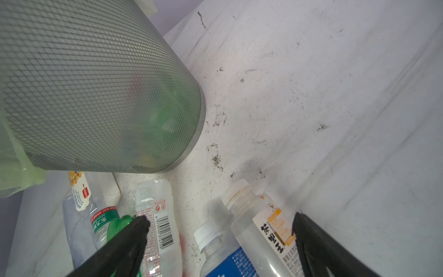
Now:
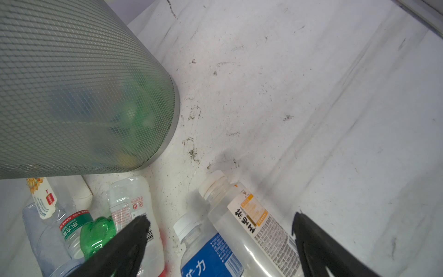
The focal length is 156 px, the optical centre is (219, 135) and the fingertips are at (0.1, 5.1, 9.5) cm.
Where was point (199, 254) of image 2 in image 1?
[220, 267]
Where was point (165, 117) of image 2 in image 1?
[191, 122]
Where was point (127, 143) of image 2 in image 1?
[152, 146]
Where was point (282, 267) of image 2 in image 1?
out of view
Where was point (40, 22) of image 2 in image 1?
[89, 35]
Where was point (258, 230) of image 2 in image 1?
[287, 250]
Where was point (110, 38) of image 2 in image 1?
[147, 49]
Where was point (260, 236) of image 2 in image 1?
[290, 258]
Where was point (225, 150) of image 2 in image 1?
[251, 159]
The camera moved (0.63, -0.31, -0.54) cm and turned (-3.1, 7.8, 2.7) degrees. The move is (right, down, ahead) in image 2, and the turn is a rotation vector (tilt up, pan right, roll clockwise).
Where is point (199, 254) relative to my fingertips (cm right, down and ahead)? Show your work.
Same point in image 1: (220, 267)
Lens distortion: small
Corrected for the turn = (220, 267) rotated by (3.1, -7.8, -2.7) degrees = (205, 254)
Parallax in x = 205 - 199 = 6 px, too small to triangulate
Depth ~ 16.8 cm
Right of the camera ~ -2.1 cm
Down from the camera ~ 12.0 cm
From the fingertips = (right, down, depth) - fingertips = (-2.1, 12.0, 16.8) - (0.1, 5.1, 9.5) = (-2.2, 6.9, 7.3) cm
Between the fingers? no
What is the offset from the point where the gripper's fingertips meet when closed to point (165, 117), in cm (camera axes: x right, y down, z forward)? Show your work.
Same point in image 1: (191, 122)
Lens distortion: small
Corrected for the turn = (191, 122) rotated by (3.1, -7.8, -2.7) degrees = (167, 115)
Parallax in x = 167 - 165 = 2 px, too small to triangulate
Depth ~ 25.8 cm
Right of the camera ~ -8.9 cm
Down from the camera ~ -2.8 cm
From the fingertips = (right, down, depth) - fingertips = (-8.9, -2.8, 25.8) - (0.1, 5.1, 9.5) = (-9.0, -7.9, 16.3) cm
Between the fingers? no
